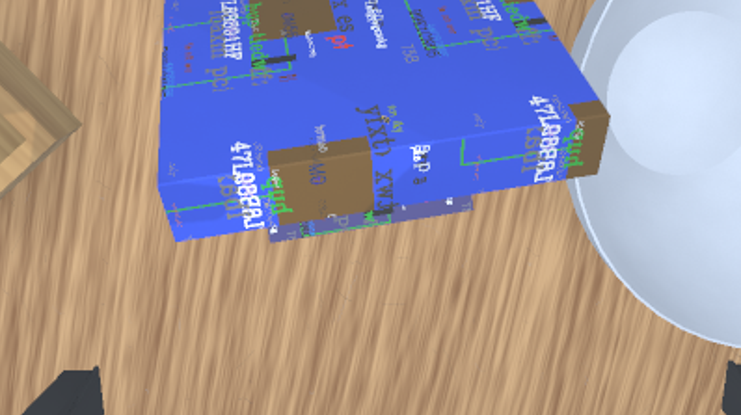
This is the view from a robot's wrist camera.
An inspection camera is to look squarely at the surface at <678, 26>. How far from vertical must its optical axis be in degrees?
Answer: Roughly 0°
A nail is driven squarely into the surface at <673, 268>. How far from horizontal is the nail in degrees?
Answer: Roughly 31°
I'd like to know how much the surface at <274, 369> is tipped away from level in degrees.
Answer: Roughly 0°
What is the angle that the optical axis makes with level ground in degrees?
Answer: Roughly 73°
